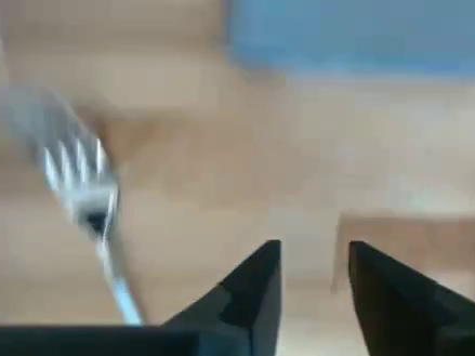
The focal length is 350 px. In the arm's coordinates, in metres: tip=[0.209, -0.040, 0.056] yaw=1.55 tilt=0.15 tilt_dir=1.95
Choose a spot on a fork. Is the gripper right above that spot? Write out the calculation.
Fork: pixel (43, 122)
Where the gripper would land: (292, 198)
Error right in the picture ≈ -0.107 m
Error up in the picture ≈ 0.039 m
Picture right, in the arm's axes = (cos(yaw), sin(yaw)) = (cos(1.55), sin(1.55)) = (0.021, 1.000)
Picture up, in the arm's axes = (-sin(yaw), cos(yaw)) = (-1.000, 0.021)
Move = error right * picture right + error up * picture up = -0.107 * (0.021, 1.000) + 0.039 * (-1.000, 0.021) = (-0.041, -0.106) m
Target = tip + move = (0.209, -0.040) + (-0.041, -0.106) = (0.168, -0.146) m
Length of the move = sqrt((-0.041)^2 + (-0.106)^2) = 0.114 m
Lined up (within 0.02 m)? 0.114 >= 0.02, so no
